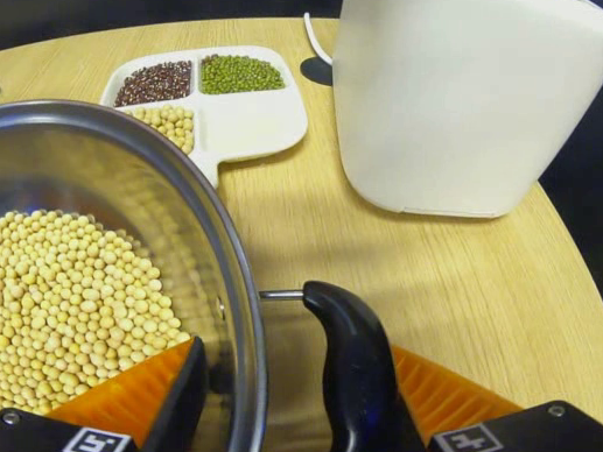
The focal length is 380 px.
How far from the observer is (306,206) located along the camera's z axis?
22.4 cm

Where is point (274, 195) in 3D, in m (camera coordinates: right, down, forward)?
(-0.016, -0.021, 0.229)

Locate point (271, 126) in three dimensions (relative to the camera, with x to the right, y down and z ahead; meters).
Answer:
(-0.021, -0.079, 0.253)

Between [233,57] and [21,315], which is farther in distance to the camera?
[233,57]

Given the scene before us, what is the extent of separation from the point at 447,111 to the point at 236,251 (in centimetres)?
11.7

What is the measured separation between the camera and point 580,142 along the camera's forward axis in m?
0.437

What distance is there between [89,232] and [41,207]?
0.043m

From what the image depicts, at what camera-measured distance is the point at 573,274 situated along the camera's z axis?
0.203m

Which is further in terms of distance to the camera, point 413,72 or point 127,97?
point 127,97

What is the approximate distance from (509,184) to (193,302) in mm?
181

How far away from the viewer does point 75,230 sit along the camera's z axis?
186mm

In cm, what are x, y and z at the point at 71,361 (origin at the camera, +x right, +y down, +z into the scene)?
(-10.5, 7.6, 14.1)

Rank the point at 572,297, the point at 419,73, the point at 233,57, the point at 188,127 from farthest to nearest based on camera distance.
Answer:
the point at 233,57 > the point at 188,127 > the point at 572,297 > the point at 419,73

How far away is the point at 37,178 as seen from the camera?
0.178 m

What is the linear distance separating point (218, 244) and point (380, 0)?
15.3cm

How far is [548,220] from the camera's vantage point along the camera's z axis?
9.12 inches

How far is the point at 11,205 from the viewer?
182mm

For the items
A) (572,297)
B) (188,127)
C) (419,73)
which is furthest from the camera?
(188,127)

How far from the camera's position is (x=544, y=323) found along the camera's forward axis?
0.181 m

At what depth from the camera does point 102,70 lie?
31.5 cm

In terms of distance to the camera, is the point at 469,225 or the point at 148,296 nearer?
the point at 148,296

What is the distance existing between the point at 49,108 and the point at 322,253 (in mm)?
171

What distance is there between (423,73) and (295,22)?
36.0cm
